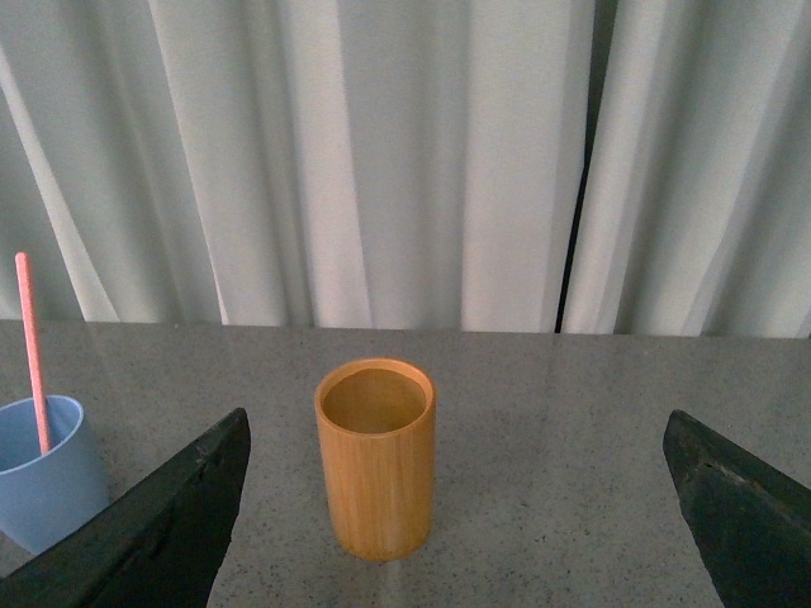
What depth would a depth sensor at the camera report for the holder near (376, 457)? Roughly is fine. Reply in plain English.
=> Approximately 12 inches.
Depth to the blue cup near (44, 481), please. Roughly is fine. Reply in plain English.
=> Roughly 13 inches from the viewpoint.
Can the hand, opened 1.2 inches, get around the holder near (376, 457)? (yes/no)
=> No.
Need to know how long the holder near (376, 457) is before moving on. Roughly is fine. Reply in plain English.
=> Somewhere around 6 inches.
